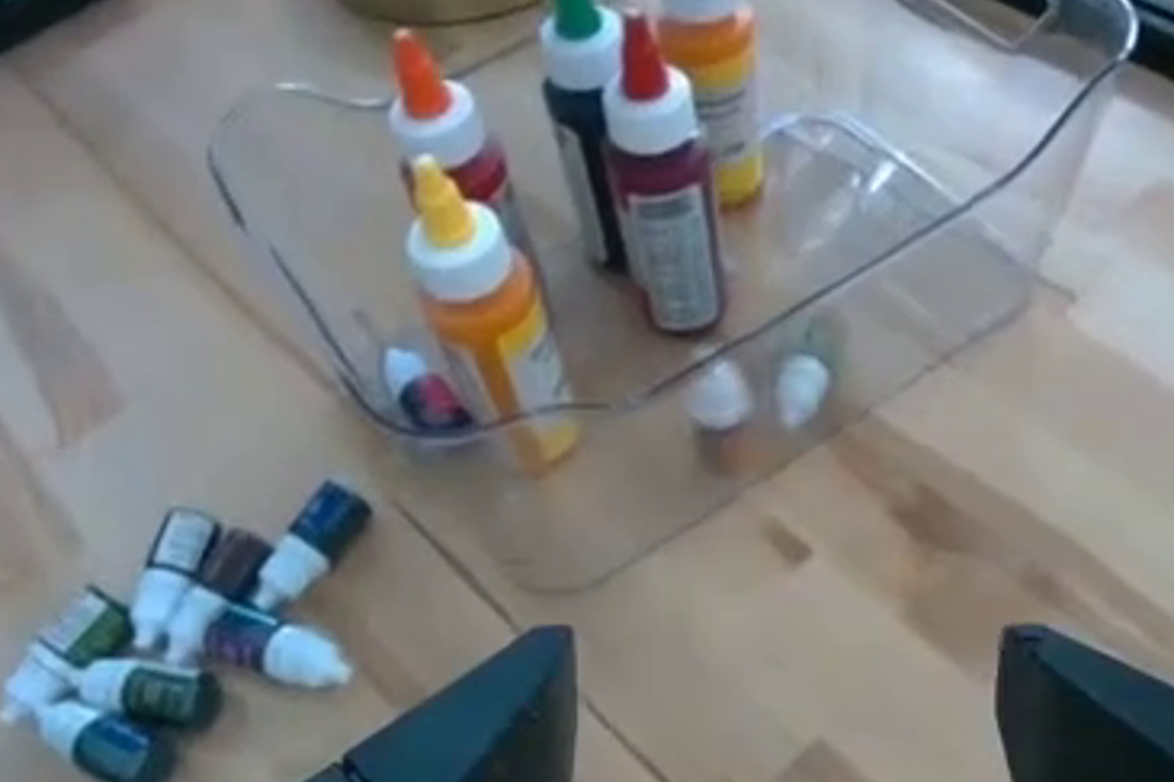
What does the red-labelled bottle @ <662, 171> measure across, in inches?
approx. 1.2 inches
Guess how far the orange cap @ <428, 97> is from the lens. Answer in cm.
approx. 31.4 centimetres
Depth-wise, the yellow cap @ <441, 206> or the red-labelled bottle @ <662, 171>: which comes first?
the yellow cap
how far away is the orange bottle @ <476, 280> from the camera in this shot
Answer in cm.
approx. 29.7 centimetres
